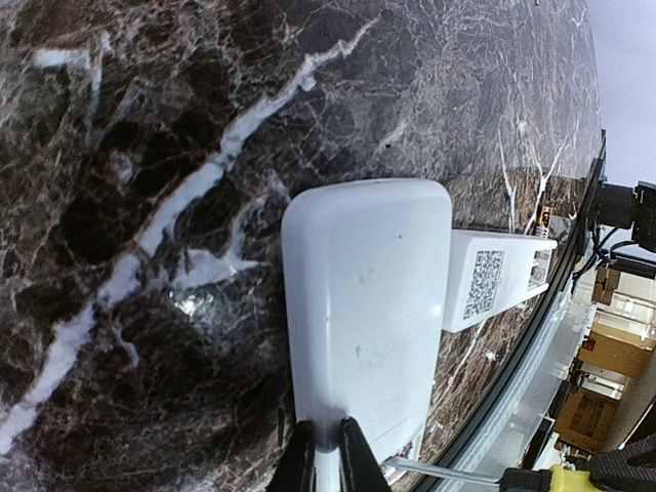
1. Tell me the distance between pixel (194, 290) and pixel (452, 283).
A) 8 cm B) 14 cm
A
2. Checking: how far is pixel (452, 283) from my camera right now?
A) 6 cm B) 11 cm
B
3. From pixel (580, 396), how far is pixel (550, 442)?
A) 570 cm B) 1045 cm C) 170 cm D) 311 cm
A
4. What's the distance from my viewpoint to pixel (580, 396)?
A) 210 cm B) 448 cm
B
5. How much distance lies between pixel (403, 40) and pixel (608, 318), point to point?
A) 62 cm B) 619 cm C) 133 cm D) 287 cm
B
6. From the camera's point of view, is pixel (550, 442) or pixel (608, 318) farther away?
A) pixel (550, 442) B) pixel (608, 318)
B
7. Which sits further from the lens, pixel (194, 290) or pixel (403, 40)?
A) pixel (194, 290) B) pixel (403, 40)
B
